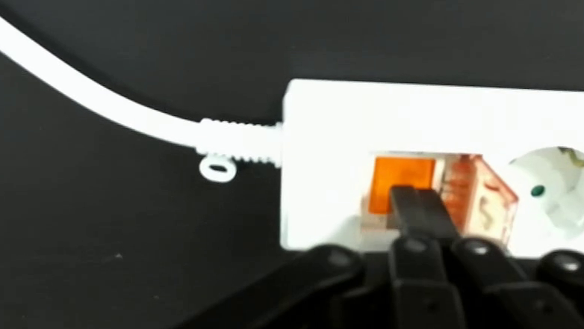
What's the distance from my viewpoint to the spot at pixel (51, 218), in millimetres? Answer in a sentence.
The distance from the camera to the spot at pixel (51, 218) is 230 millimetres.
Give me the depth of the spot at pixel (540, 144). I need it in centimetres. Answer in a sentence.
Looking through the camera, the spot at pixel (540, 144) is about 17.5 centimetres away.
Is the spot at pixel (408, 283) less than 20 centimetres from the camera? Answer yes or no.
Yes
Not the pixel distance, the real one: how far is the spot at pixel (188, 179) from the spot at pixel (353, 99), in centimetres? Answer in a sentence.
The segment joining the spot at pixel (188, 179) and the spot at pixel (353, 99) has a length of 8.0 centimetres.
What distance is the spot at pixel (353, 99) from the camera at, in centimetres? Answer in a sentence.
The spot at pixel (353, 99) appears at a camera distance of 17.5 centimetres.
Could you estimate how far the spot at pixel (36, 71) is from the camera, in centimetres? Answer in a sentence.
The spot at pixel (36, 71) has a depth from the camera of 19.1 centimetres.
